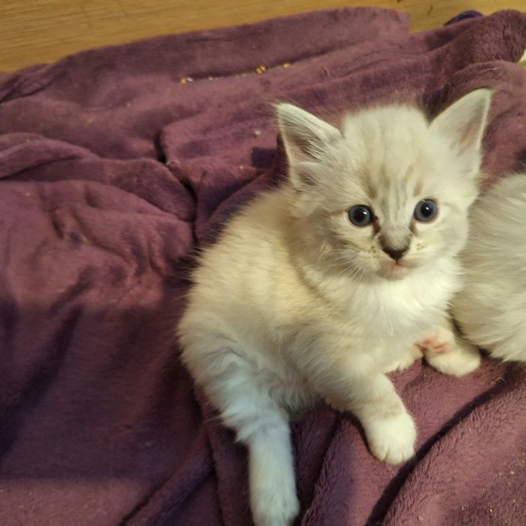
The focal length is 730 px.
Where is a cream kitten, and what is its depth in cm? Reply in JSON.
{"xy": [337, 286], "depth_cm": 31.1}
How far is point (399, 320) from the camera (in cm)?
31.9
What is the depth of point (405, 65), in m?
0.44
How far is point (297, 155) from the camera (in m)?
0.31
